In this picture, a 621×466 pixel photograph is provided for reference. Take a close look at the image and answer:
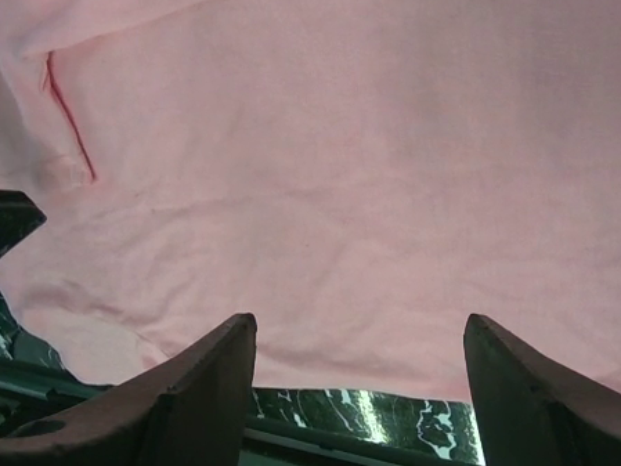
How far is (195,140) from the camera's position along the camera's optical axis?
29.2 centimetres

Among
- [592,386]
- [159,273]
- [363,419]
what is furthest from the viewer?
[159,273]

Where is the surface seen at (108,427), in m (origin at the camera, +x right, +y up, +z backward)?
(-0.027, -0.026, -0.075)

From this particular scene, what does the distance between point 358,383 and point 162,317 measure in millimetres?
156

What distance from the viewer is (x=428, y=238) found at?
24.7 cm

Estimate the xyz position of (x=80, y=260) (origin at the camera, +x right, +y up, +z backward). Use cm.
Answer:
(-16.6, -2.1, -41.1)

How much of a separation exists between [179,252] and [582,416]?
0.301 m

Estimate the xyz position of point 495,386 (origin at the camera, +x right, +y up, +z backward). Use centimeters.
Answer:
(4.0, -3.3, -11.2)

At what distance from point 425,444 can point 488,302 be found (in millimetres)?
122

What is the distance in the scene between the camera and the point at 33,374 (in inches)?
22.77

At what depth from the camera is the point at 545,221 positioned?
0.702 feet

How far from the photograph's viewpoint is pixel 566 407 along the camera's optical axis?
78mm

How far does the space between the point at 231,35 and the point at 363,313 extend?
152 millimetres

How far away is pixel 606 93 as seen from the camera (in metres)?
0.180

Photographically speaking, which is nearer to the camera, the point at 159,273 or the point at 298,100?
the point at 298,100

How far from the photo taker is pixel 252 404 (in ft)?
1.296

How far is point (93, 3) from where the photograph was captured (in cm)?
28.0

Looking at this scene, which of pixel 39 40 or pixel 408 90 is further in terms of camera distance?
pixel 39 40

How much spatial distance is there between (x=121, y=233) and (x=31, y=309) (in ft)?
0.577

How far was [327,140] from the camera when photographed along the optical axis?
250 millimetres

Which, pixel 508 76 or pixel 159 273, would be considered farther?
pixel 159 273

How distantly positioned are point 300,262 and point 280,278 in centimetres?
2.2

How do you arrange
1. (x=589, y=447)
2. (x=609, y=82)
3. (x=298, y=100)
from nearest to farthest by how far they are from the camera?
(x=589, y=447) < (x=609, y=82) < (x=298, y=100)
